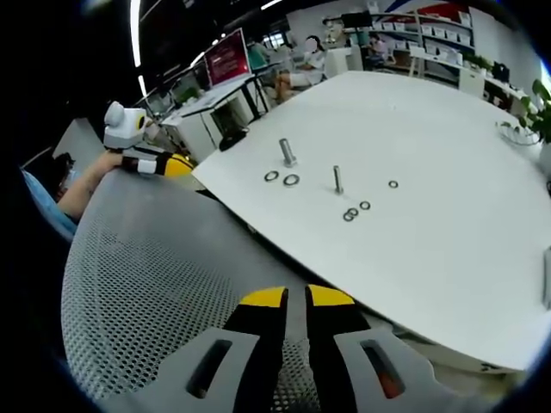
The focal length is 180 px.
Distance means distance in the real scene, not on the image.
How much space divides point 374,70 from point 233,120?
3.320 m

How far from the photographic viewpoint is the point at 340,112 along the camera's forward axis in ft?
1.765

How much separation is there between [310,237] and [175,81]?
221.47 inches

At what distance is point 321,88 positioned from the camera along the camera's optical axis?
78.9 centimetres

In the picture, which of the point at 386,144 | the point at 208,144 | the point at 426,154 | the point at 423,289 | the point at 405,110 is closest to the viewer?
the point at 423,289

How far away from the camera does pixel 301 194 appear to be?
352 mm

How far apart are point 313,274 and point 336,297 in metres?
0.169

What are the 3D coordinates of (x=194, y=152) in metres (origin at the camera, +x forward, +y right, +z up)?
(2.068, -1.197, 0.690)

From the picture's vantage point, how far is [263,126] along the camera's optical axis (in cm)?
63.6

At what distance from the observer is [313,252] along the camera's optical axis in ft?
0.877

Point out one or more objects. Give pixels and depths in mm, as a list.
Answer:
- thinner bolt (337,179): 300 mm

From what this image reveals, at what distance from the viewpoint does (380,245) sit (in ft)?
0.780

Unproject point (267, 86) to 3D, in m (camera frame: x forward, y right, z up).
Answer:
(2.796, -0.352, 2.186)

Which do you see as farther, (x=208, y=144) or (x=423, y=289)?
(x=208, y=144)

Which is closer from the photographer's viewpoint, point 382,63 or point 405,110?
point 405,110

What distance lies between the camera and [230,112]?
2.148 metres

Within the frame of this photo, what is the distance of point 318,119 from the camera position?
543 millimetres

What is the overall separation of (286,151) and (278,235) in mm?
193
